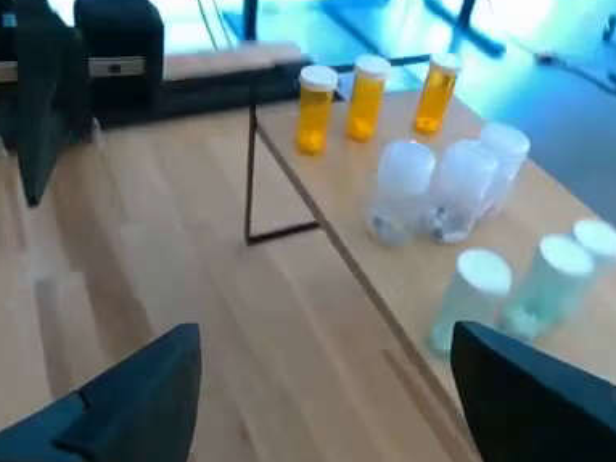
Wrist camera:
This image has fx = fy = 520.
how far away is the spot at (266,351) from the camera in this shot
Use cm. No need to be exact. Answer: around 44 cm
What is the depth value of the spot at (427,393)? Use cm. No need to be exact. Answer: around 43 cm
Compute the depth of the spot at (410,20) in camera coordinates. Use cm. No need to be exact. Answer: around 332 cm
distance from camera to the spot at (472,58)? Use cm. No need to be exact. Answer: around 307 cm
